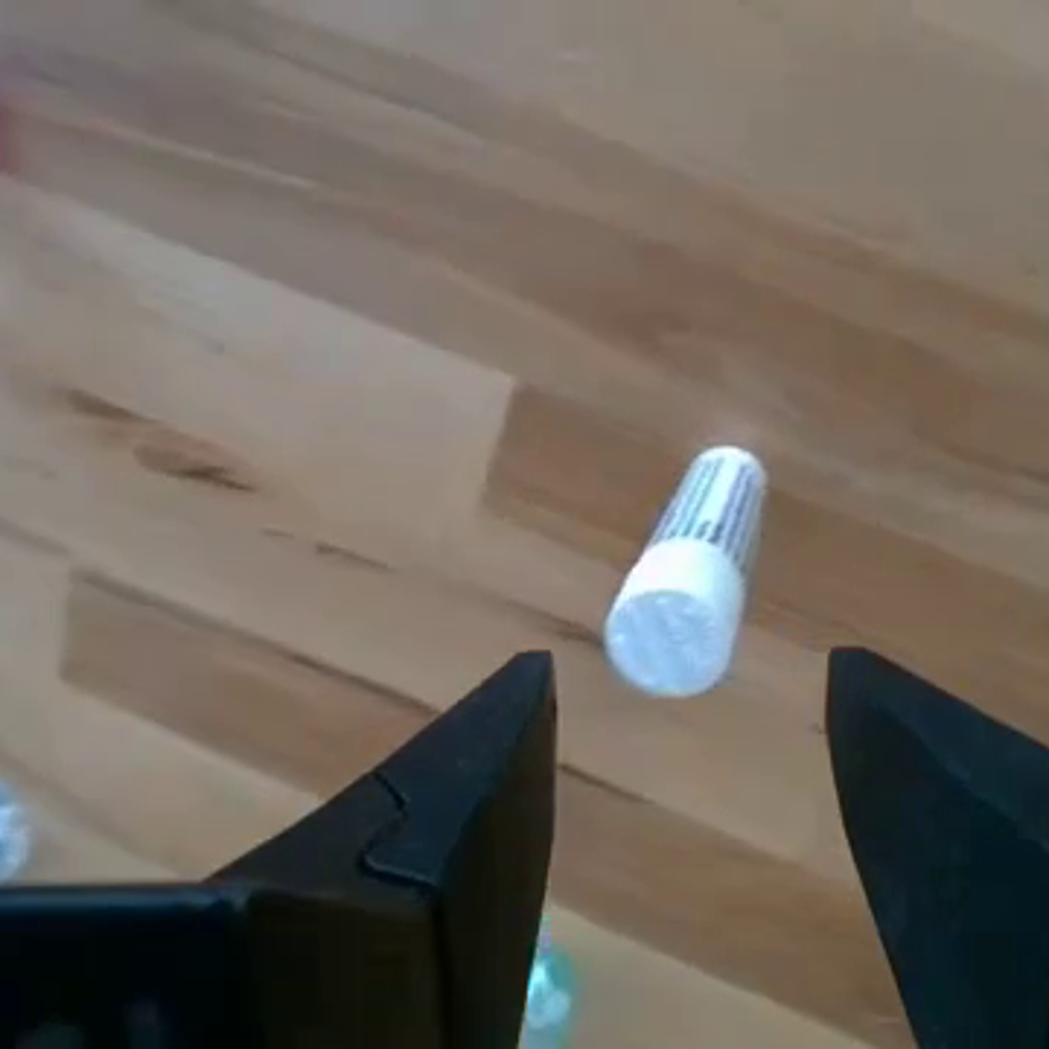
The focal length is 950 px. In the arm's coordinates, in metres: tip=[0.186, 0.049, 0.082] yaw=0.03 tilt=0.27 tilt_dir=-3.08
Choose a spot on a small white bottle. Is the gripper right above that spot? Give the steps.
Small white bottle: pixel (689, 572)
Going straight down, the gripper lands at: (737, 609)
Error right in the picture ≈ -0.007 m
Error up in the picture ≈ 0.004 m
Picture right, in the arm's axes = (cos(yaw), sin(yaw)) = (cos(0.03), sin(0.03)) = (1.000, 0.030)
Picture up, in the arm's axes = (-sin(yaw), cos(yaw)) = (-0.030, 1.000)
Move = error right × picture right + error up × picture up = -0.007 × (1.000, 0.030) + 0.004 × (-0.030, 1.000) = (-0.007, 0.004) m
Target = tip + move = (0.186, 0.049) + (-0.007, 0.004) = (0.179, 0.053) m
Length of the move = √((-0.007)² + 0.004²) = 0.008 m
Lined up (within 0.02 m)? 0.008 < 0.02, so yes
